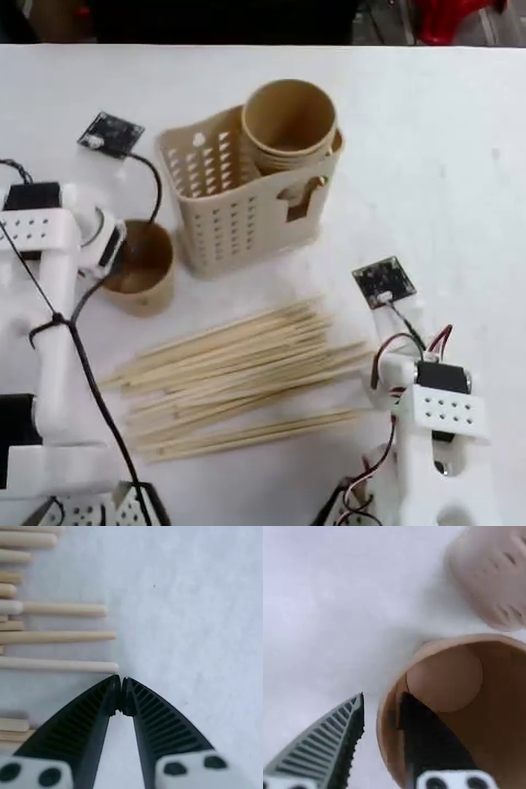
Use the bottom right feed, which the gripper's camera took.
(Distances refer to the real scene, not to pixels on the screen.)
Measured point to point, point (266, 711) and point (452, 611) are 156 mm apart.
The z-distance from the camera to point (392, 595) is 165 mm.
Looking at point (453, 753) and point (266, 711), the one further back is point (266, 711).
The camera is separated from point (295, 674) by 177 mm.
